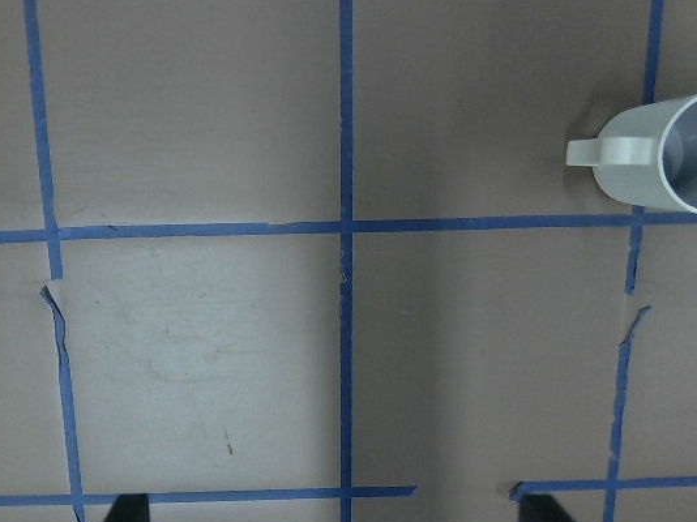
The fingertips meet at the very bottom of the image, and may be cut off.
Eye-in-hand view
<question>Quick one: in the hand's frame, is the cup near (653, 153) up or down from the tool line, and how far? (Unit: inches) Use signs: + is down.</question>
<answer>-4.8</answer>
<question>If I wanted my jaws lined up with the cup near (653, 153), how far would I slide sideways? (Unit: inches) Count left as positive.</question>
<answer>-9.1</answer>
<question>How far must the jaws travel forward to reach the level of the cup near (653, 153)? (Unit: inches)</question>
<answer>10.1</answer>
